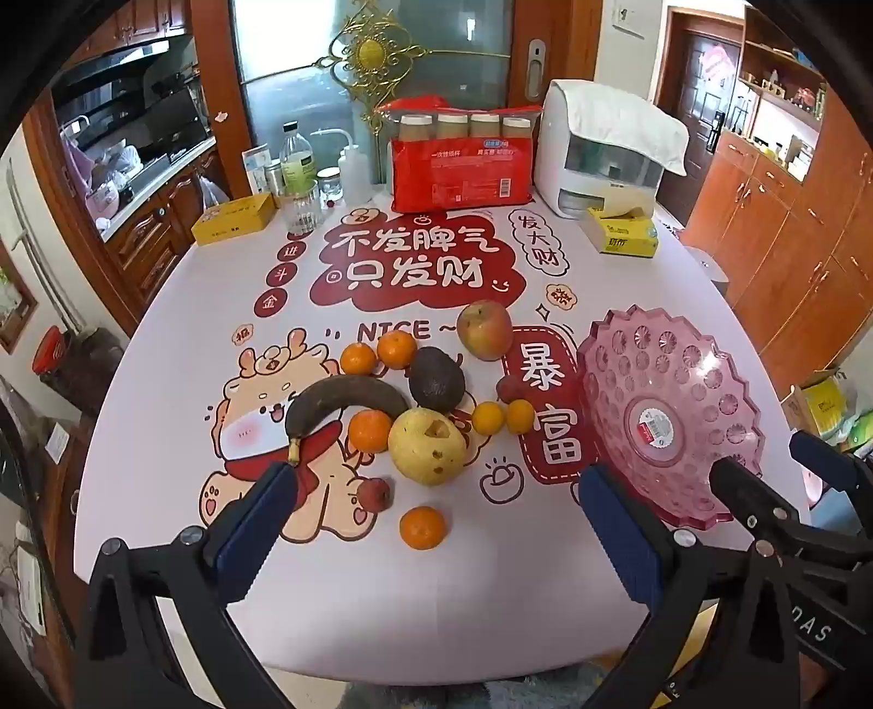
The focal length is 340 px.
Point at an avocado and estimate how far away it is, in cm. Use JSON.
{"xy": [437, 385], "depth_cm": 32.7}
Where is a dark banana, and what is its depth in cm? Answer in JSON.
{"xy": [328, 395], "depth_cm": 34.2}
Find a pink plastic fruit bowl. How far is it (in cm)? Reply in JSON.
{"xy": [668, 404], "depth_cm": 35.6}
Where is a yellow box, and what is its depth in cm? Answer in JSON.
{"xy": [246, 215], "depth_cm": 56.2}
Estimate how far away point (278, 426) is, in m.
0.346
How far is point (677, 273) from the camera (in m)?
0.528
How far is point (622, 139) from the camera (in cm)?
42.4
